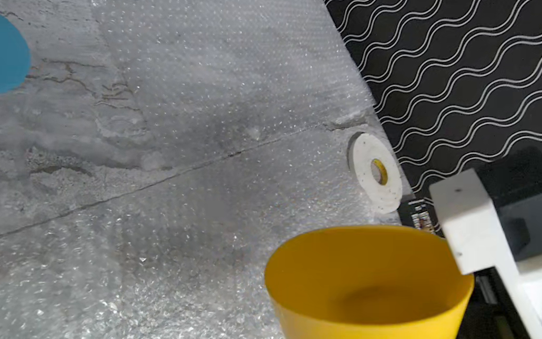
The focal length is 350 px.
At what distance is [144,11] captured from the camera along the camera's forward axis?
391mm

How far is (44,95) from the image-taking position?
303mm

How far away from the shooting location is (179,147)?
1.172 feet

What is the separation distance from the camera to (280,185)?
0.42 meters

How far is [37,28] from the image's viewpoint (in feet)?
1.05

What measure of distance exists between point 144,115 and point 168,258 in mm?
128

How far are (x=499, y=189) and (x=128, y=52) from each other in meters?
0.34

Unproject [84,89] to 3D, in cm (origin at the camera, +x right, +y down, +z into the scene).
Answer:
(-15.5, -6.1, 32.3)

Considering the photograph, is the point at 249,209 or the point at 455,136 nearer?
the point at 249,209

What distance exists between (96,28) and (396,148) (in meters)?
0.52

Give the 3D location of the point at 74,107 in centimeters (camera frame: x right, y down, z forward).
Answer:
(-15.9, -4.6, 31.2)

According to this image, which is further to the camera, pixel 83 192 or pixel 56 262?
pixel 83 192

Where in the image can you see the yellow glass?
[363, 313]

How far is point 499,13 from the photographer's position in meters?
0.51

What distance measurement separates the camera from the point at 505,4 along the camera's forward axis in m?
0.50

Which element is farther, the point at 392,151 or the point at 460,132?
the point at 392,151

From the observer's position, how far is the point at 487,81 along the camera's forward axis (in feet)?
1.75

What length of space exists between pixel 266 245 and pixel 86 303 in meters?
0.17
